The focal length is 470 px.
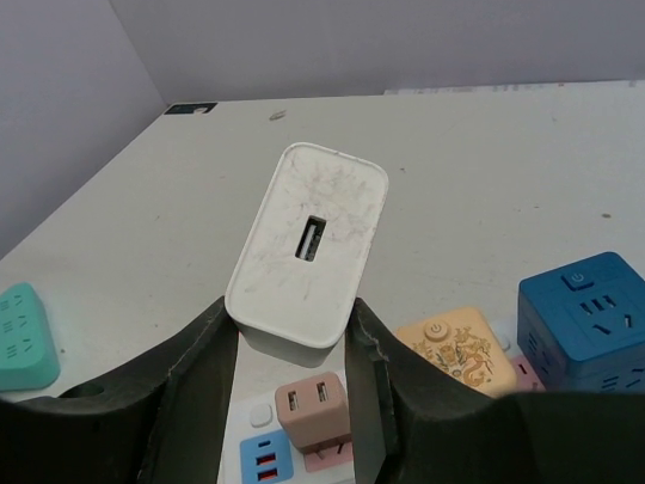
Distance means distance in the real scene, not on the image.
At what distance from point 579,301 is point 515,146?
0.980 feet

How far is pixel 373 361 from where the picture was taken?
0.304 feet

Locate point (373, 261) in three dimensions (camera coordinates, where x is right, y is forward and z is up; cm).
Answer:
(4.7, 44.0, -1.8)

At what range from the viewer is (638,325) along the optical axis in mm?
235

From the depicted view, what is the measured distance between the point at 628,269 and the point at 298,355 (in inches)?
8.60

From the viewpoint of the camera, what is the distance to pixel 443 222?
1.484 ft

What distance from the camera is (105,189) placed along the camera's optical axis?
0.704 metres

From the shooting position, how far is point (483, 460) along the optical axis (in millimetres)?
40

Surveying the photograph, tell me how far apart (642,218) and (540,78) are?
28.1 centimetres

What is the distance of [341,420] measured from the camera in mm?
272

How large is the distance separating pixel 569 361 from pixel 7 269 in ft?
2.183

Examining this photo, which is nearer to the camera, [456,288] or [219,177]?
[456,288]

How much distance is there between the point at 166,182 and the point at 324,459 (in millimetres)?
494

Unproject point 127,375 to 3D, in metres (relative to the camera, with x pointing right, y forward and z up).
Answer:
(-0.036, 0.084, -0.024)

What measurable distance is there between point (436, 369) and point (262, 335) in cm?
4.9

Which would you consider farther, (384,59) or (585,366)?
(384,59)

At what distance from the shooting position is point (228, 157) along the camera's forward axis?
0.668m

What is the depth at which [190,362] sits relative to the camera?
0.298 ft

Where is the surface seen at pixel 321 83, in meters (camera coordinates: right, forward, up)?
(-0.001, 0.737, 0.247)

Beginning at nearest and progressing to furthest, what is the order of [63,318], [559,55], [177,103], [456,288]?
[456,288]
[63,318]
[559,55]
[177,103]

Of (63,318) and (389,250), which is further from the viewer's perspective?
(63,318)

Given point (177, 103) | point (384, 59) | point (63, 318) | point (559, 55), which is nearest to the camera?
point (63, 318)

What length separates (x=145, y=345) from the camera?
17.35 inches
